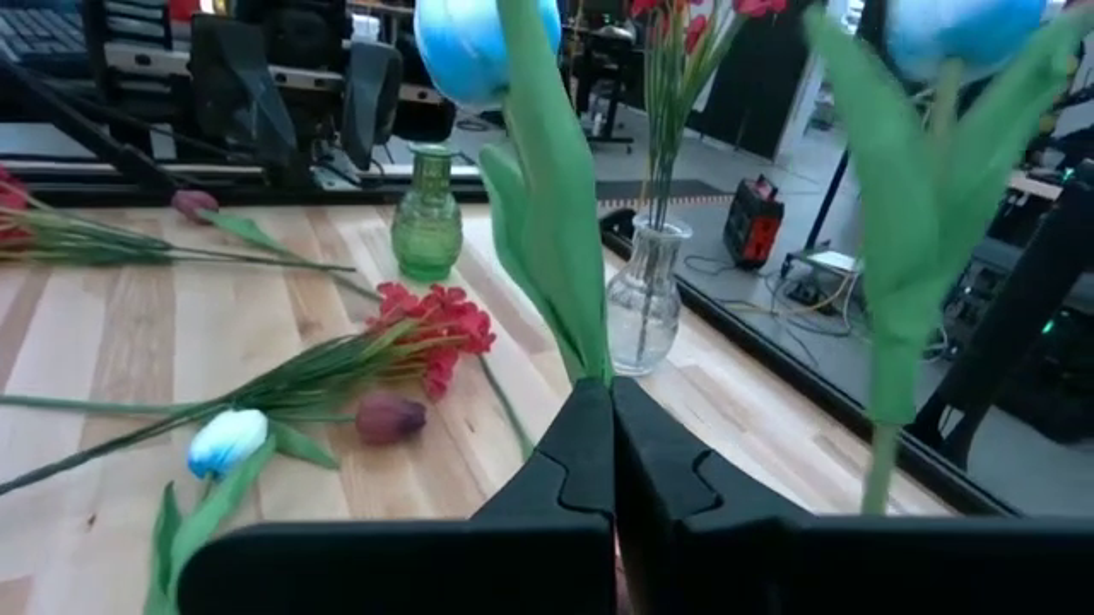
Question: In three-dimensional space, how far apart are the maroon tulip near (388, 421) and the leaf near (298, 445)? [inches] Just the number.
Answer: 2.3

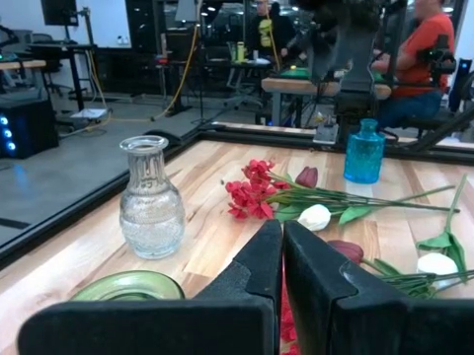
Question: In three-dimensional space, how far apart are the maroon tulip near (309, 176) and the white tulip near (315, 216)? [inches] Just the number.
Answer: 4.6

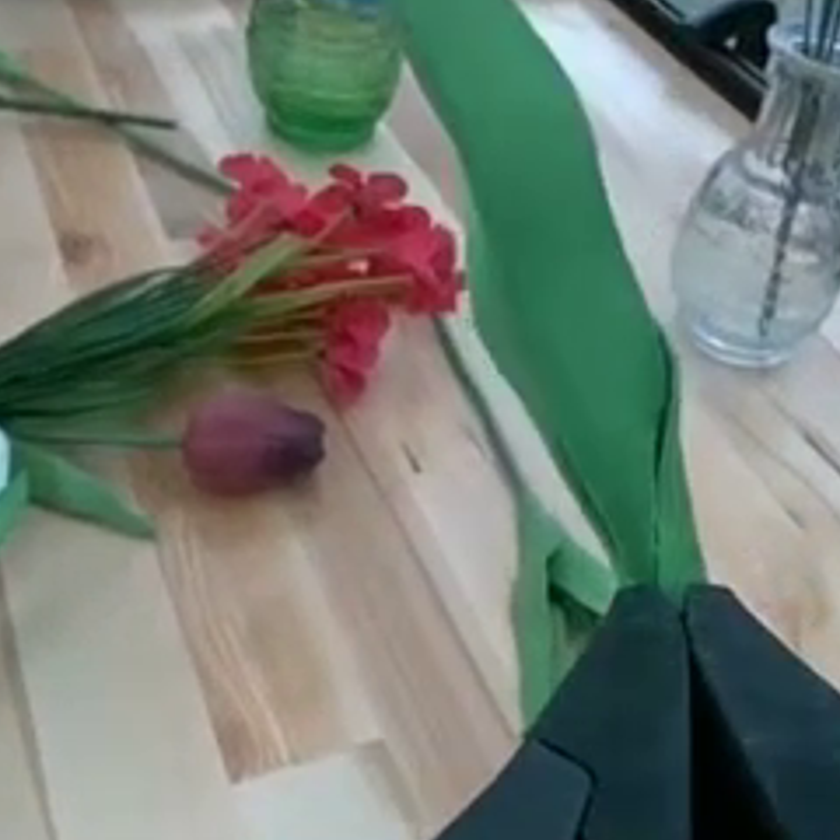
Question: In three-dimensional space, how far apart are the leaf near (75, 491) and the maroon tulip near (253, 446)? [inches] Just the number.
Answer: 2.3

